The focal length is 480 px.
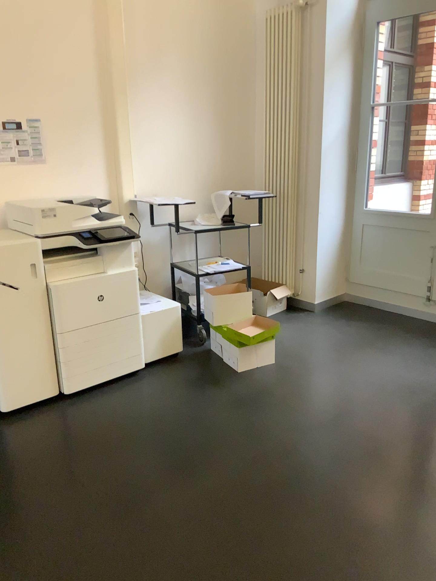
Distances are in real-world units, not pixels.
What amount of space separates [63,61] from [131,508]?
2.89 m

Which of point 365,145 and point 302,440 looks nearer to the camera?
point 302,440

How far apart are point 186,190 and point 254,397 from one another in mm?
2080

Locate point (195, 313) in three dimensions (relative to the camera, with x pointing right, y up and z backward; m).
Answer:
(-0.19, -0.25, -4.18)

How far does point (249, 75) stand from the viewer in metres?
4.48

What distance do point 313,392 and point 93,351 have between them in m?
1.41

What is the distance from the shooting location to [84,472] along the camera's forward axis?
90.1 inches

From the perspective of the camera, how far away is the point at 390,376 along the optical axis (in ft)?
10.4

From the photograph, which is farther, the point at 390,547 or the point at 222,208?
the point at 222,208

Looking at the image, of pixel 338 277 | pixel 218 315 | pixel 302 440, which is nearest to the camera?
pixel 302 440

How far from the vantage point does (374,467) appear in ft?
7.48

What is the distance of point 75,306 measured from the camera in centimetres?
294

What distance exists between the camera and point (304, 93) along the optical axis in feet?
13.5

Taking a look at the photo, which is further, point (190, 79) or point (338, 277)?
point (338, 277)

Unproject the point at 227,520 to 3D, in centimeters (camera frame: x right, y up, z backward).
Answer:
(4, -97, -198)

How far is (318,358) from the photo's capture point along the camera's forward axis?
3.47m

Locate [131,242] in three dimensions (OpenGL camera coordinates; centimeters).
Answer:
(-54, 26, -306)

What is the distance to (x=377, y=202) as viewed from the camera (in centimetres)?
450

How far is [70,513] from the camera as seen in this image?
2.04m

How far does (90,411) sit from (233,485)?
41.7 inches

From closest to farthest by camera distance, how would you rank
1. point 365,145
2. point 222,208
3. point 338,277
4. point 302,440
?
1. point 302,440
2. point 222,208
3. point 365,145
4. point 338,277

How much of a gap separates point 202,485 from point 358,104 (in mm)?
3514

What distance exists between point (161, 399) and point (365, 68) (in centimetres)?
326
